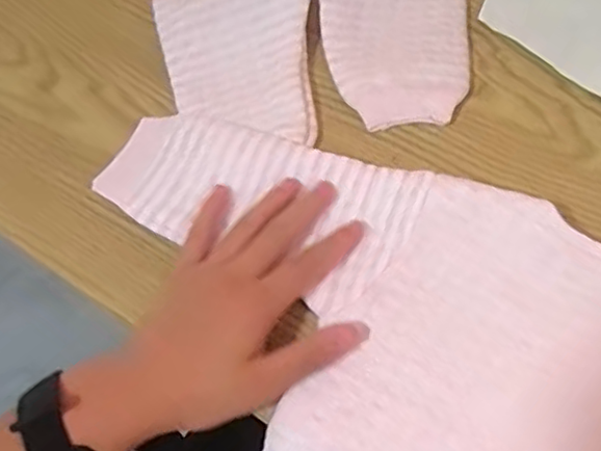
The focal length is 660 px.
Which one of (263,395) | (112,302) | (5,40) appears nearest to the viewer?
(263,395)

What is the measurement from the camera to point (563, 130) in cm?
44.5

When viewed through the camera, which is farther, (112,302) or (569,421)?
(112,302)

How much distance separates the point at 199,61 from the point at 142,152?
3.40 inches

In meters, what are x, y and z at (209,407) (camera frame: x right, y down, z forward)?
(-0.048, 0.097, 0.360)

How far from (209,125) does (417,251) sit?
0.173m

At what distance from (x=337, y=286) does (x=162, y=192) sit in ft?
0.449

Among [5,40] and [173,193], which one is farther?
[5,40]

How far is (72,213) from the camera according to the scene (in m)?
0.463

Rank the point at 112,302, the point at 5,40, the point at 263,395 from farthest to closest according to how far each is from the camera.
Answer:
the point at 5,40, the point at 112,302, the point at 263,395

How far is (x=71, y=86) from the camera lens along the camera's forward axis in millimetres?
516

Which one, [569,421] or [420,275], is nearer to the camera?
[569,421]

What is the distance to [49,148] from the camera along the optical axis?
500 mm

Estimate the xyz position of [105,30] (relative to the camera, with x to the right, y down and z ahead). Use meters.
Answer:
(-0.163, -0.164, 0.563)

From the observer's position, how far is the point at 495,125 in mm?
451

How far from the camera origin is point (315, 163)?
1.437ft

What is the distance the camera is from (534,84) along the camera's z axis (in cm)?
46.7

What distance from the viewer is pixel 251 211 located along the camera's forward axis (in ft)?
1.379

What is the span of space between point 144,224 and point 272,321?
12.2cm

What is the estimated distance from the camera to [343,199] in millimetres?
428

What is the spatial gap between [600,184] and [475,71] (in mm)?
124

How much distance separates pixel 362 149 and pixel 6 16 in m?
0.325

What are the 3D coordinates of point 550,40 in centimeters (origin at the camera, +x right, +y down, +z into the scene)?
(19.1, -14.2, 48.0)
